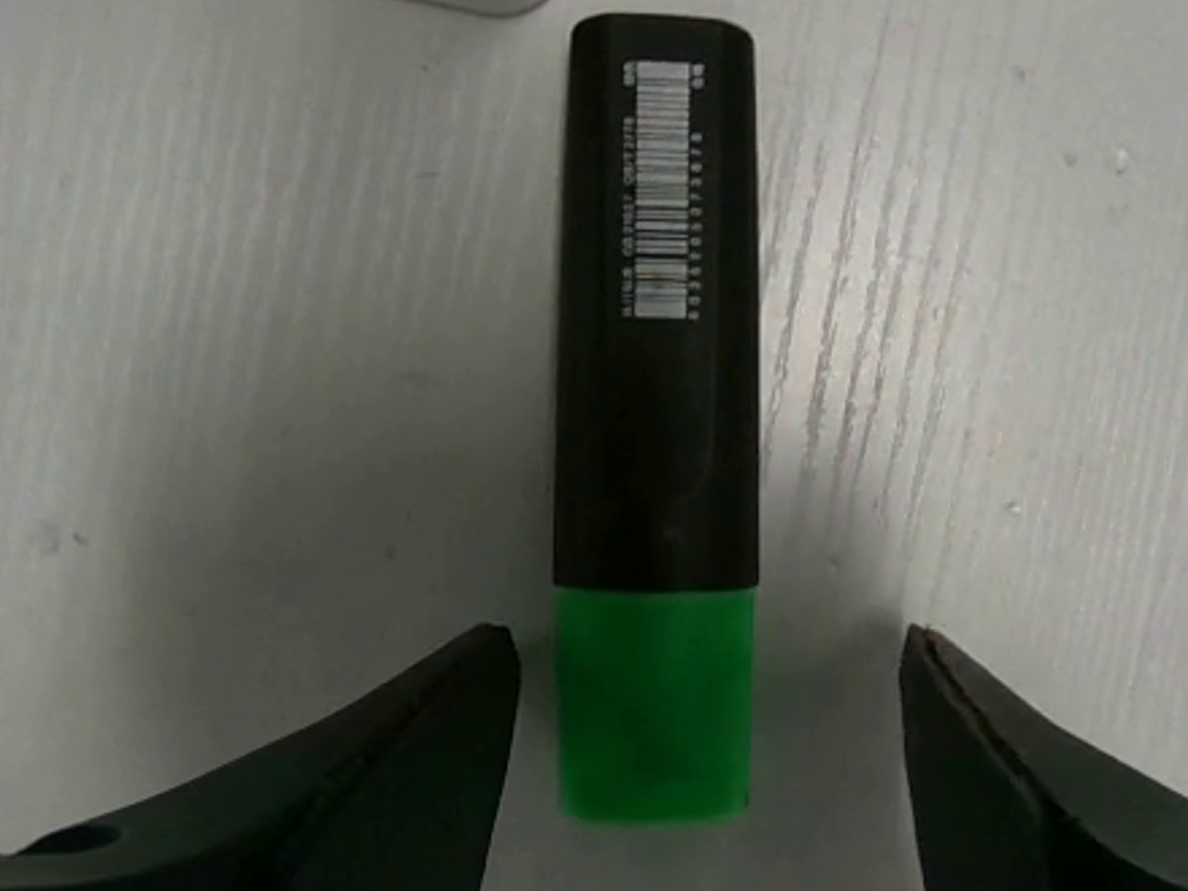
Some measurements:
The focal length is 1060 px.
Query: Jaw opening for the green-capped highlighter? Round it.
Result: The estimated width of the green-capped highlighter is 1 inch.
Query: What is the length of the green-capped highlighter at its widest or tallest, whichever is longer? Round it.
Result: The estimate for the length of the green-capped highlighter is 4 inches.
